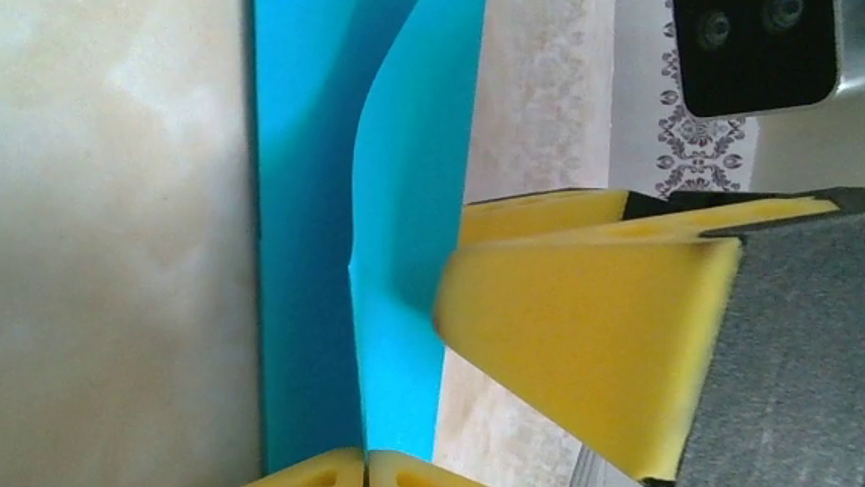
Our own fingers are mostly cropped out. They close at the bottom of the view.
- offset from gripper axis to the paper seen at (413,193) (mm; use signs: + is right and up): 8, 36
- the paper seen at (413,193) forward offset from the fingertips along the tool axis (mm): 30
